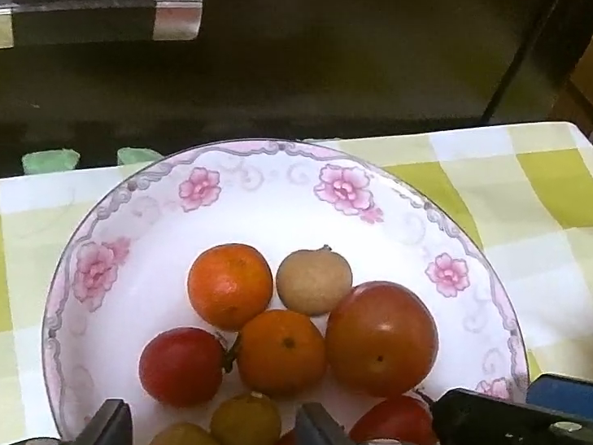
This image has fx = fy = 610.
> If a robot misplaced the big tomato at (381,334) onto the metal drawer handle's location, which direction in the image fixes it, right or left?
right
> If the wrist turned the camera toward the metal drawer handle, would it be turning left or right?
left
> Which of the metal drawer handle or the tan longan has the larger y coordinate if y increases downward in the image?
the tan longan
